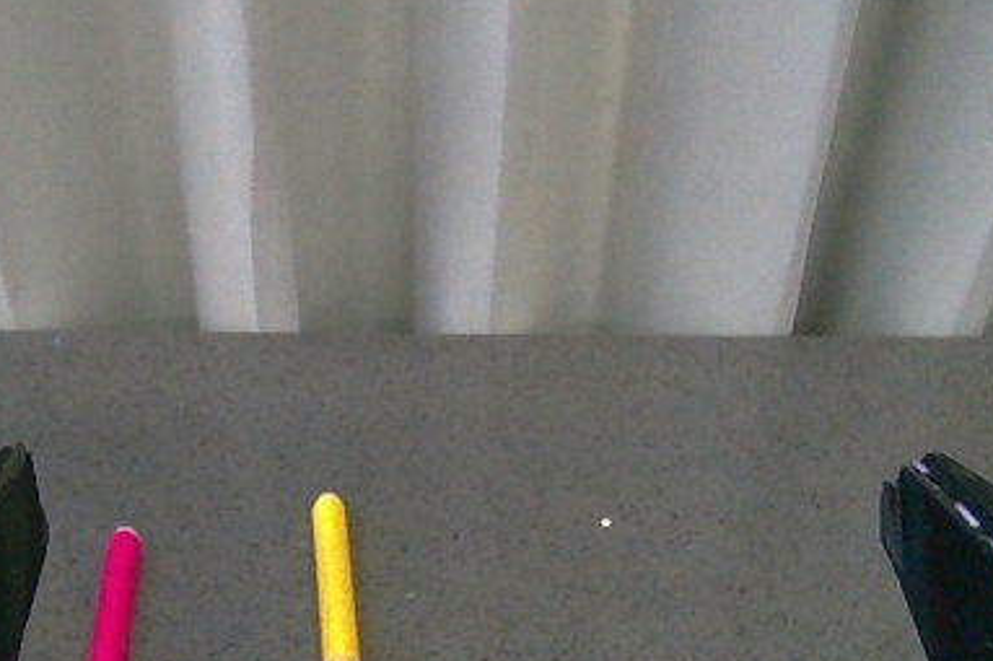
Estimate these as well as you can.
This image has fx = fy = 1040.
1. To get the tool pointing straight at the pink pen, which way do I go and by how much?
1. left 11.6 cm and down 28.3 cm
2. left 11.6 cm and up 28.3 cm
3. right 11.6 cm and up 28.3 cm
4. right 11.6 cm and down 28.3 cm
1
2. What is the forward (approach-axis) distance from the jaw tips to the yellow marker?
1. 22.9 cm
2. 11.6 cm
1
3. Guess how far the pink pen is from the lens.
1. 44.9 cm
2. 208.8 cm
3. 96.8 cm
1
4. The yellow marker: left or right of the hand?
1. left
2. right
1
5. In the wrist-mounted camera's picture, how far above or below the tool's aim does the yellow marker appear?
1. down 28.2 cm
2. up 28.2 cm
1
